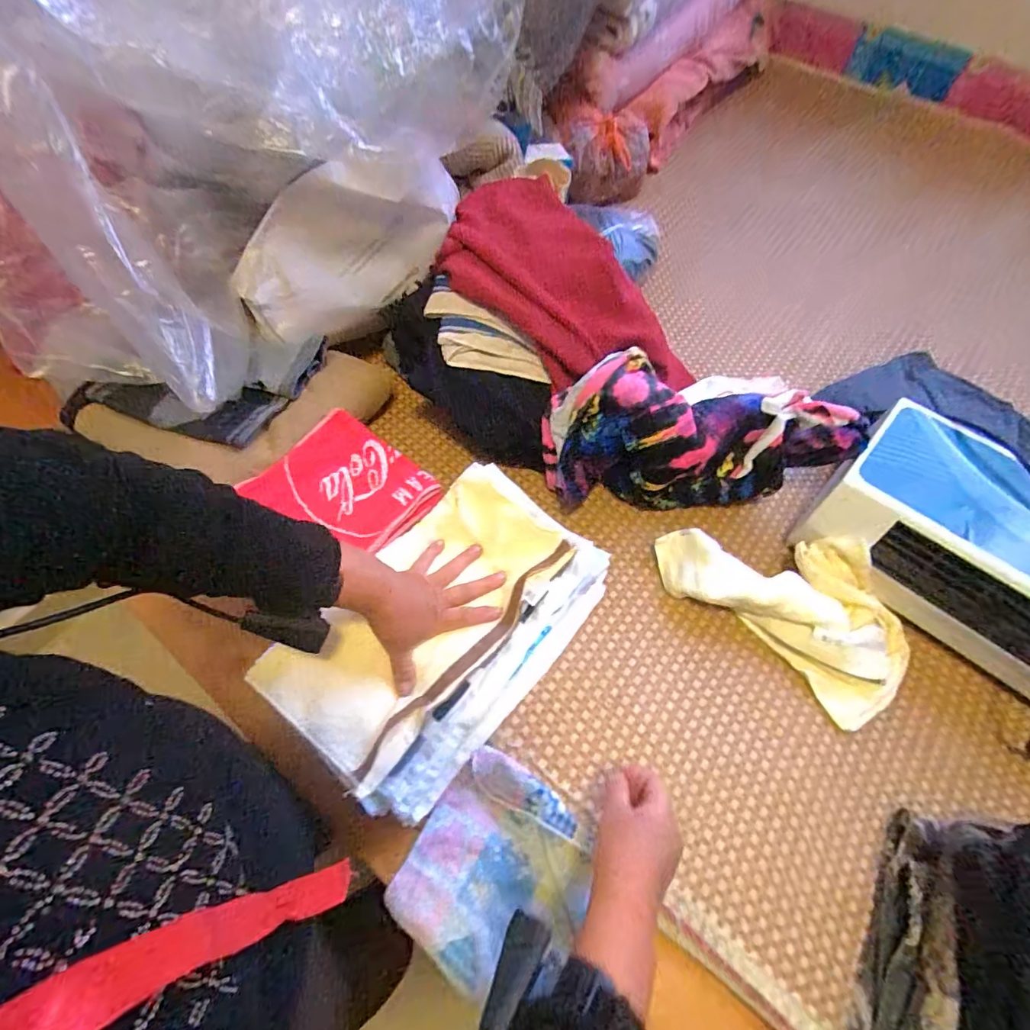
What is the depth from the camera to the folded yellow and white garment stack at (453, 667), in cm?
54.1
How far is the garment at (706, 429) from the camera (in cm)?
63.4
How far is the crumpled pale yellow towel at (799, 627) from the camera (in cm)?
58.8
